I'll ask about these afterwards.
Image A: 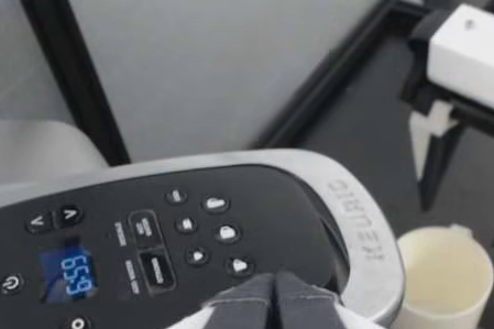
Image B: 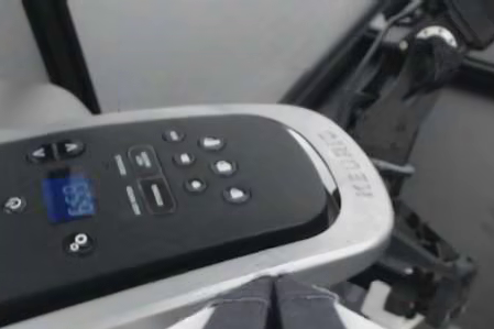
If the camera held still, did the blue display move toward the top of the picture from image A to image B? yes
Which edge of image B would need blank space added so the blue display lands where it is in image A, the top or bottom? top
